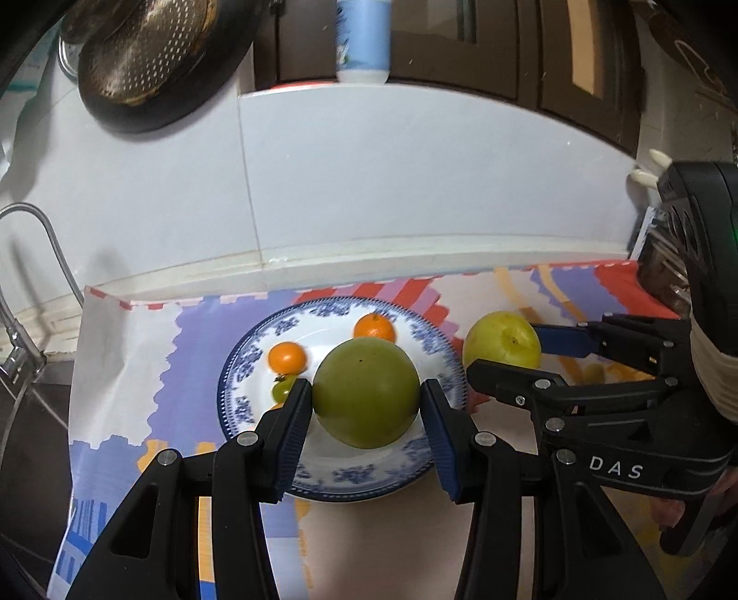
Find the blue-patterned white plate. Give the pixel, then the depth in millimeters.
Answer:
(249, 369), 242 millimeters

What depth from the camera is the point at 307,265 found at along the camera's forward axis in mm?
328

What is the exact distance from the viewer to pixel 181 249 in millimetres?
292

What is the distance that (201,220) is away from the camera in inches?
10.92

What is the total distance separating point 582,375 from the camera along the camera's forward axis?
0.771ft

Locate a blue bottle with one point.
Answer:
[364, 41]

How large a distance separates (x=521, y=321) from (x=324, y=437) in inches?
6.27

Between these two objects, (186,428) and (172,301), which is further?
(172,301)

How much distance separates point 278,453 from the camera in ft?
0.233

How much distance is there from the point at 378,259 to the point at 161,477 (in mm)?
316

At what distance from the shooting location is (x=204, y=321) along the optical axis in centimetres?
29.7

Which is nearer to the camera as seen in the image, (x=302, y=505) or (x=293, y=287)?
(x=302, y=505)

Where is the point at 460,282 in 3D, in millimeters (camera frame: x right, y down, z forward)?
(124, -41, 358)

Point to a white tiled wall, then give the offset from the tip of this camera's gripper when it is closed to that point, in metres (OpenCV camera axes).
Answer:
(369, 184), offset (0.003, -0.179, 0.164)

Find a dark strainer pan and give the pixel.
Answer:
(152, 60)

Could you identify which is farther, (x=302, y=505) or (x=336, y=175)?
(x=336, y=175)

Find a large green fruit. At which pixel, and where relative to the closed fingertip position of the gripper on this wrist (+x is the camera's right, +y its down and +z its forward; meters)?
(366,393), offset (0.000, -0.005, -0.026)

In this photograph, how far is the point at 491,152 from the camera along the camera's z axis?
0.931 ft

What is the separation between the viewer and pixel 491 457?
64mm

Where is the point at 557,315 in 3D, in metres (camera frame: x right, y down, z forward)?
(0.255, 0.004, 0.317)

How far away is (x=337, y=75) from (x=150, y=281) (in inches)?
13.59

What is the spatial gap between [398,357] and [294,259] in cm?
25.3
